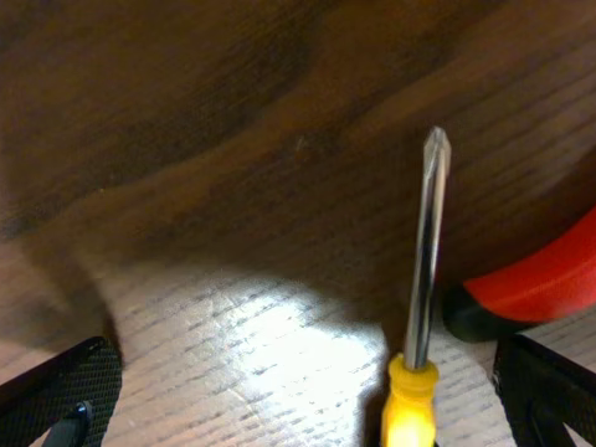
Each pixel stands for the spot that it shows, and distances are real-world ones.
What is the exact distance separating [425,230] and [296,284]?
0.100 ft

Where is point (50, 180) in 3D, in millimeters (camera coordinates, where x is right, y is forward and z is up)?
(-52, 85, 9)

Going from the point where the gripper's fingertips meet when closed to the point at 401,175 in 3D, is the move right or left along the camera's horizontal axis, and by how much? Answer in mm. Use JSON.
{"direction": "right", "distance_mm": 21}

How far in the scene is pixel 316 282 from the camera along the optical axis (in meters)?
0.091

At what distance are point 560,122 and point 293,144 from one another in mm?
53

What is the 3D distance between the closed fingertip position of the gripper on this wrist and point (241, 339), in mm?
15

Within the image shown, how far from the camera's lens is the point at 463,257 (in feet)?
0.288

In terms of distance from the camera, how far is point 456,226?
3.37 inches

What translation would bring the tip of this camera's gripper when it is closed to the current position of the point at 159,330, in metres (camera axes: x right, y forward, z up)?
(-0.033, 0.001, 0.009)

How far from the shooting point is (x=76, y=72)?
78mm

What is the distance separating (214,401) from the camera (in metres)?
0.102

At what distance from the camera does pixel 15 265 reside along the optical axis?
0.300ft

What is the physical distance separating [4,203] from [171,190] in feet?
0.122

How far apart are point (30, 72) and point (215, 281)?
56 millimetres

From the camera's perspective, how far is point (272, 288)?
91mm

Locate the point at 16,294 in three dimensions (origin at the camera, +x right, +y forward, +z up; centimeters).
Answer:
(-6.6, 9.4, -1.7)

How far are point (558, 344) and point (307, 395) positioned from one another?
6.1 cm

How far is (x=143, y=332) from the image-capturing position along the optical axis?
9.6 cm

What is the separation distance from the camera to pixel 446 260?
8.8cm

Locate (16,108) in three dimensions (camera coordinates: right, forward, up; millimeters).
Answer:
(-56, 80, 23)

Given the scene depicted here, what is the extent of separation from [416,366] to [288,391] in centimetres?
3.2
